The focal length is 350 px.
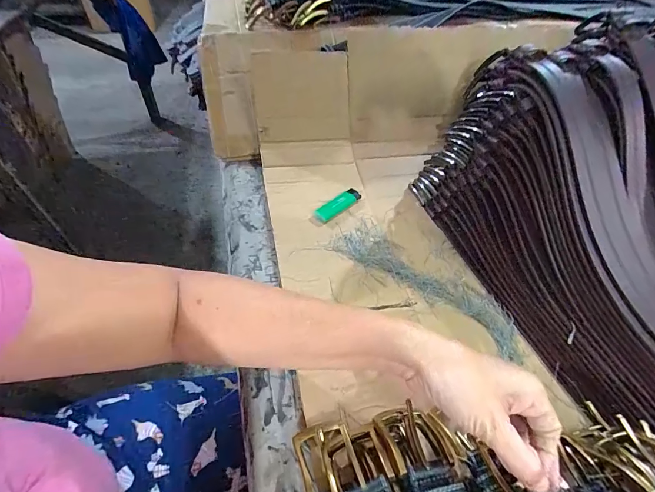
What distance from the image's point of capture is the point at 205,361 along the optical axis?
309 mm

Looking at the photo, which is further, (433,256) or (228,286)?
(433,256)

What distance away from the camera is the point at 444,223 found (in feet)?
1.633

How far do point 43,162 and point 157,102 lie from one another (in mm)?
1840

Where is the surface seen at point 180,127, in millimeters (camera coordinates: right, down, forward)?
(-919, -744, 2225)

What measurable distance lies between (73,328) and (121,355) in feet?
0.209

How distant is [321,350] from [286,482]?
11.4 centimetres

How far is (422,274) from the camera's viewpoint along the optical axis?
448mm

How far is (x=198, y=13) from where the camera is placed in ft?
2.584

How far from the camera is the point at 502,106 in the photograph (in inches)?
15.26

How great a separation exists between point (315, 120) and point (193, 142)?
5.499 feet

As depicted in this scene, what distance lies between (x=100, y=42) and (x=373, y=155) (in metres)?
2.389

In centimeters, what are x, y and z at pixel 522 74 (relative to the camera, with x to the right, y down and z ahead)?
(21.0, -18.5, 37.2)

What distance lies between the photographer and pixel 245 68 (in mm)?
566

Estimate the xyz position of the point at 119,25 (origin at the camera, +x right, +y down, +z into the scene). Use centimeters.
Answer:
(-117.5, -125.4, 201.4)

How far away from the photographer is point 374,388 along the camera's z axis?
1.136 ft

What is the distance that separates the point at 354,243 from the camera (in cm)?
47.0

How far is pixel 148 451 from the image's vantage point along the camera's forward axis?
359 mm

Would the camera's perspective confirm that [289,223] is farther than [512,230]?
Yes

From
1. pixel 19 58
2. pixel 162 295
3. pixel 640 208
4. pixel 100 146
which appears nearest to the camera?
pixel 162 295

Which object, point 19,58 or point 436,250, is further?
point 19,58

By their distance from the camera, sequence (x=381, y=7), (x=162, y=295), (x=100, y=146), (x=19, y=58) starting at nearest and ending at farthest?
(x=162, y=295) < (x=381, y=7) < (x=19, y=58) < (x=100, y=146)

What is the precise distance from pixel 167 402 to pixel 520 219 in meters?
0.458
